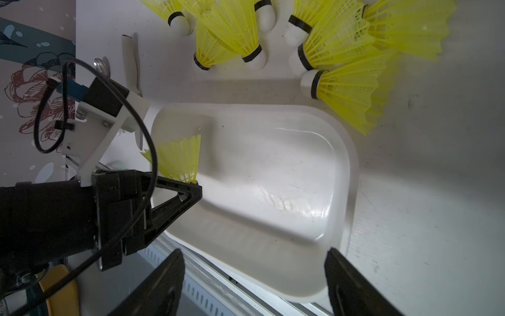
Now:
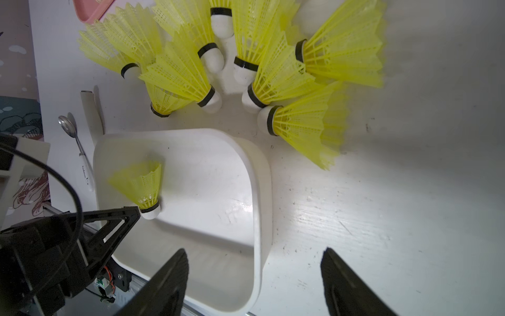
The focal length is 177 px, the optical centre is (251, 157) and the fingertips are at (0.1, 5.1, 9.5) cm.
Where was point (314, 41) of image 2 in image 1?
[378, 6]
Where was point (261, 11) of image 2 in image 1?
out of view
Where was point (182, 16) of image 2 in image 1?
out of view
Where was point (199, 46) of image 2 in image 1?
[255, 0]
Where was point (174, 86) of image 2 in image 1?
[228, 34]
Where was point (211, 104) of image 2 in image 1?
[255, 61]
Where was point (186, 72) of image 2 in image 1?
[243, 21]
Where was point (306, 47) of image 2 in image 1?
[369, 12]
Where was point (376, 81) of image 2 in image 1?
[434, 52]
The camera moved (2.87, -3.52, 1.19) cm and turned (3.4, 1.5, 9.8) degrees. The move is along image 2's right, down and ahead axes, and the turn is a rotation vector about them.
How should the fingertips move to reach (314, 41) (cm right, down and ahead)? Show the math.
Match in image 1: (378, 6)
Lens distortion: small
With the camera's turn undone = (378, 6) rotated by (-3.4, -1.5, -9.8) degrees = (340, 8)
Shift in y = 8 - 41 = -33 px
Pixels from centre = 8 - 157 = -149 px
Depth = (focal length × move down - pixels from centre × move ahead) / shift = (177 × (-3.52) - (-149) × 1.19) / (-33) = (-623.04 - (-177.31)) / (-33) = -445.73 / (-33) = 13.5 cm
Right of the camera ≈ 4.8 cm
Down from the camera ≈ -8.2 cm
Offset = (right, down, depth) - fingertips = (4.8, -8.2, 13.5) - (0.1, 5.1, 9.5) = (4.7, -13.3, 4.0) cm
Between the fingers? no
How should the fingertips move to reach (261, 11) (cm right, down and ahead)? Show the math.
Match in image 1: out of view, so can't triangulate
Depth ≈ 15.4 cm
Right of the camera ≈ 0.8 cm
Down from the camera ≈ -11.8 cm
Offset = (right, down, depth) - fingertips = (0.8, -11.8, 15.4) - (0.1, 5.1, 9.5) = (0.7, -16.9, 5.9) cm
Between the fingers? no
